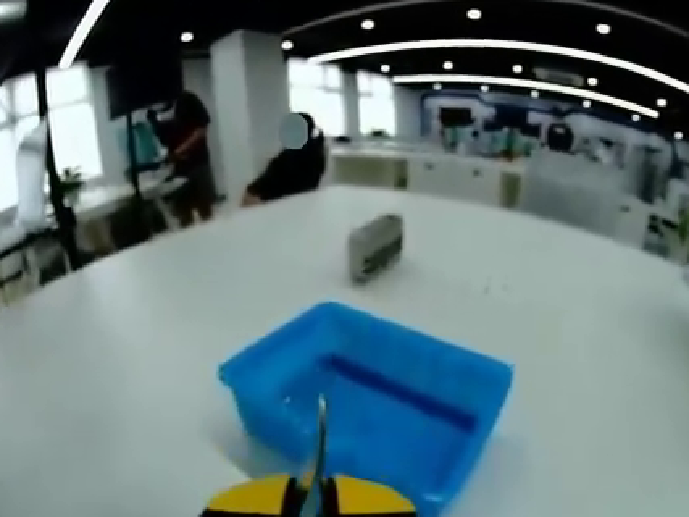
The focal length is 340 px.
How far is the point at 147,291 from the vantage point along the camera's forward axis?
0.450 m

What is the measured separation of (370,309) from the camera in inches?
15.37

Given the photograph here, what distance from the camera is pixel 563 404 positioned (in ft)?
0.767

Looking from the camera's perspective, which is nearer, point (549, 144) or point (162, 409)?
point (162, 409)

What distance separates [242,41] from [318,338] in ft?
12.571

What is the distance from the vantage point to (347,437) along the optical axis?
0.709ft

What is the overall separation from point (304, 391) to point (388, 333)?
0.274ft

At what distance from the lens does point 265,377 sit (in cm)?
24.3

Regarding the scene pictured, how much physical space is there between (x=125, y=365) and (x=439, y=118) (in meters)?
5.600

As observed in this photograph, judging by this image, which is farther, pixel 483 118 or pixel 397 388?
pixel 483 118

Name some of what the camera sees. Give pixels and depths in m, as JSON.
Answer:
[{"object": "container", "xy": [368, 399], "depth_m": 0.253}]

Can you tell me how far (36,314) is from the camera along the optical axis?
0.387m

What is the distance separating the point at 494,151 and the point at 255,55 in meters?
3.645

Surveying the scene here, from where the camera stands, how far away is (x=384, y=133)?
5.301m

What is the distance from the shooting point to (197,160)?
221.6cm

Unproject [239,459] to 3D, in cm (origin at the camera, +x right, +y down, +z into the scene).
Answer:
(-7.0, 13.6, 19.5)

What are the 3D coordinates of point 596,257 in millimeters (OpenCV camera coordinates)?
(536, -24, 581)

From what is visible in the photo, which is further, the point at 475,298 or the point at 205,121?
the point at 205,121
